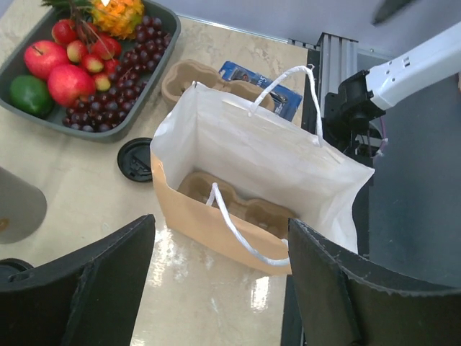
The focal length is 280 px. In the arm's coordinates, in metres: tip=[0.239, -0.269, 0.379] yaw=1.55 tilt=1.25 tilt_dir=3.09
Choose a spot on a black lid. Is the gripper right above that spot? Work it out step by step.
Black lid: pixel (133, 158)
Spot straight below the gripper: (209, 273)
Gap right in the picture ~ -0.150 m
Gap up in the picture ~ 0.202 m
Picture right, in the arm's axes = (cos(yaw), sin(yaw)) = (cos(1.55), sin(1.55)) = (0.021, 1.000)
Picture up, in the arm's axes = (-sin(yaw), cos(yaw)) = (-1.000, 0.021)
Move = gap right * picture right + gap up * picture up = -0.150 * (0.021, 1.000) + 0.202 * (-1.000, 0.021) = (-0.205, -0.146) m
New position = tip + move = (0.239, -0.269) + (-0.205, -0.146) = (0.034, -0.415) m
Distance to move = sqrt((-0.205)**2 + (-0.146)**2) = 0.252 m
Lined up (within 0.02 m)? 0.252 >= 0.02, so no
